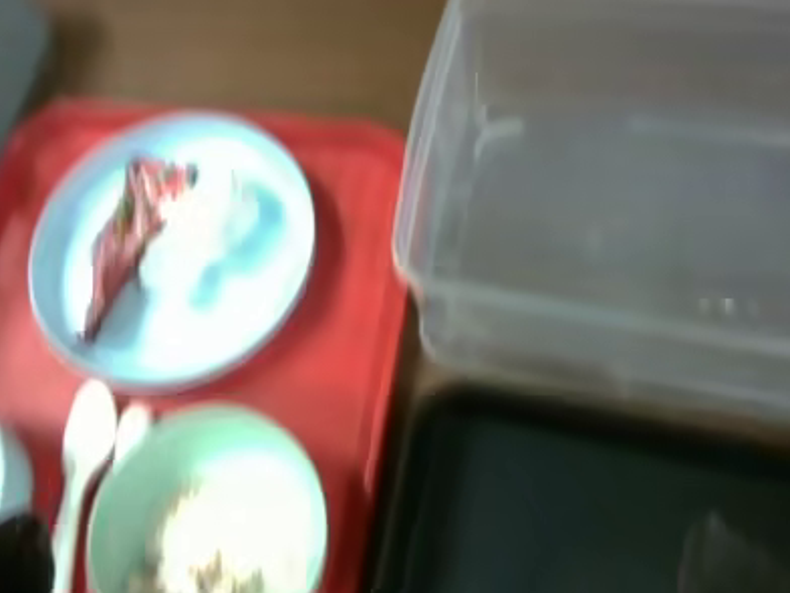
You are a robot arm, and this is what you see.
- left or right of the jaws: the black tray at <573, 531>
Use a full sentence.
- To grasp the black tray at <573, 531>, the jaws have to slide right.
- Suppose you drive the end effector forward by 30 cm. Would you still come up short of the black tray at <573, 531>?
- no
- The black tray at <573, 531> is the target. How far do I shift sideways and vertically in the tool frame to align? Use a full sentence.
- The in-plane displacement from the gripper axis to the black tray at <573, 531> amounts to 10.5 cm to the right and 17.2 cm down.
